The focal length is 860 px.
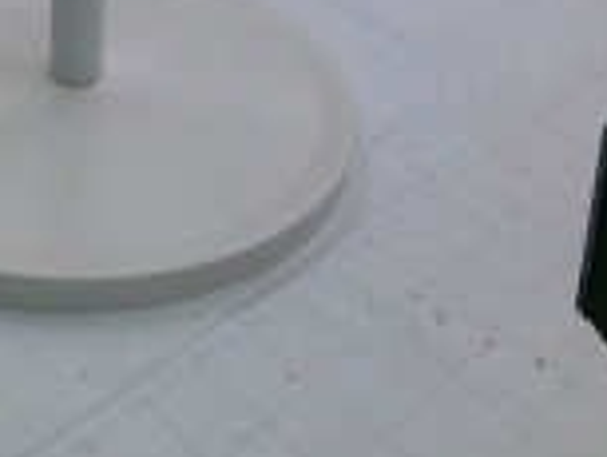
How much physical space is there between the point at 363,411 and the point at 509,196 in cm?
12.0

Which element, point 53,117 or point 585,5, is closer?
point 53,117

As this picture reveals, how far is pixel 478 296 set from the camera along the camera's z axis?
0.279 metres

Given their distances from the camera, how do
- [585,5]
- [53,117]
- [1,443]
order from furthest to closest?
[585,5], [53,117], [1,443]

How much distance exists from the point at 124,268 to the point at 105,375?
31 mm

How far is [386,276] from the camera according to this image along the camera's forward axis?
27.7cm

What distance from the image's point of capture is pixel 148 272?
24.1 cm

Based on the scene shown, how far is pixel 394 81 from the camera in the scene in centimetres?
36.8

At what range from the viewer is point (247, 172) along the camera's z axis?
28.4 centimetres

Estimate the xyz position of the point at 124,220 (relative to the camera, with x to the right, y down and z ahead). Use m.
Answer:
(-0.054, -0.002, 0.255)

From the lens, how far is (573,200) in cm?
32.9

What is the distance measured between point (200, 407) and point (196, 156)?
9.2cm

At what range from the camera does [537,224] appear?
0.314m

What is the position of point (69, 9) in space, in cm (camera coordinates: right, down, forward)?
(-8.0, -7.4, 28.1)

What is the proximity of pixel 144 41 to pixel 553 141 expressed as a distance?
0.554ft

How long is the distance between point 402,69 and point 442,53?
0.099 ft

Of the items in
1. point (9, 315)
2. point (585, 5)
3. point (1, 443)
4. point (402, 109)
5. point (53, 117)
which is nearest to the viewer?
point (1, 443)

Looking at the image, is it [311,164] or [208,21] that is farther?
[208,21]

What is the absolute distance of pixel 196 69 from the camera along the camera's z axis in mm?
324

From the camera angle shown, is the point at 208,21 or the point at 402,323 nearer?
the point at 402,323

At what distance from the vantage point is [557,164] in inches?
13.60

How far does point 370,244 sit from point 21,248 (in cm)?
11.3

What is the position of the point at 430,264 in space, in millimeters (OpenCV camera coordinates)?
(40, 11, 286)
